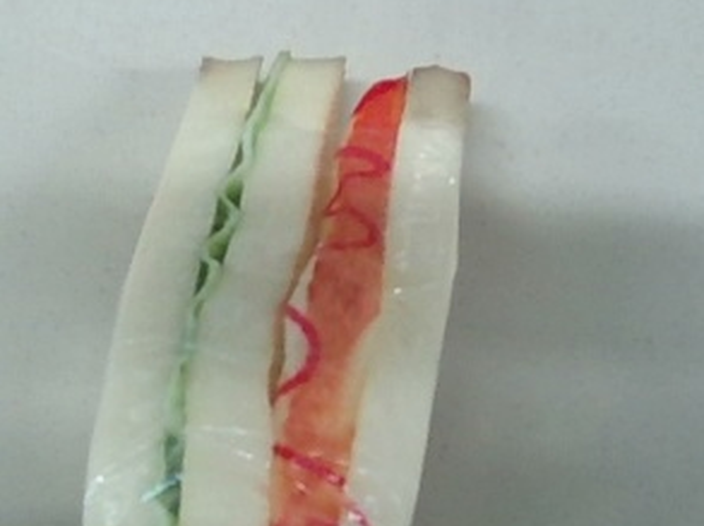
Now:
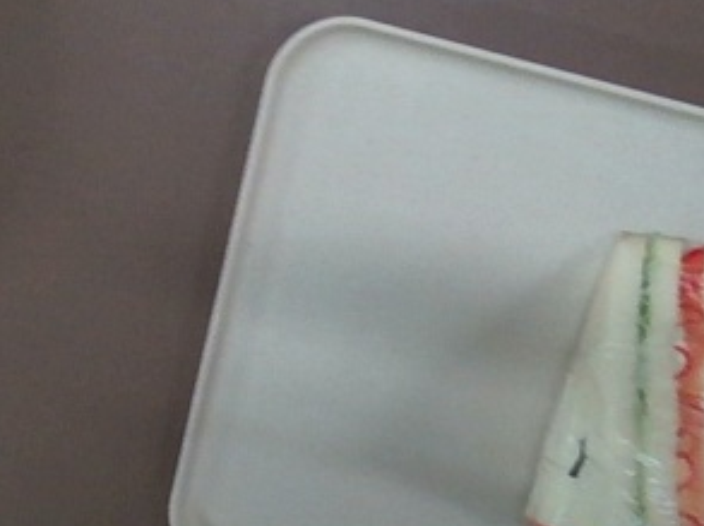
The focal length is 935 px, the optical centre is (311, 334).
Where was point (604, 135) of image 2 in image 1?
out of view
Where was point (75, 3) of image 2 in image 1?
out of view
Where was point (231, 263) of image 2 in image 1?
out of view
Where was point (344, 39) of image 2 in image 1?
out of view
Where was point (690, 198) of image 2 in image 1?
out of view
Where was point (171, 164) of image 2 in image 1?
out of view
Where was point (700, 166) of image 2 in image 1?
out of view
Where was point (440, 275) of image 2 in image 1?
out of view
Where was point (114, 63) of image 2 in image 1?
out of view
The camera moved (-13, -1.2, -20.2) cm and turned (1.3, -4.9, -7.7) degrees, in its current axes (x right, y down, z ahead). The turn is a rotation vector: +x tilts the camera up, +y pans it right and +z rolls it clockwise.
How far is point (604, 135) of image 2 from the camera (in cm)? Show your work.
In image 1: out of view, so can't triangulate
Estimated depth ~ 38.5 cm
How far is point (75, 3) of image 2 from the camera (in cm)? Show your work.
In image 1: out of view, so can't triangulate
Estimated depth ~ 39.7 cm
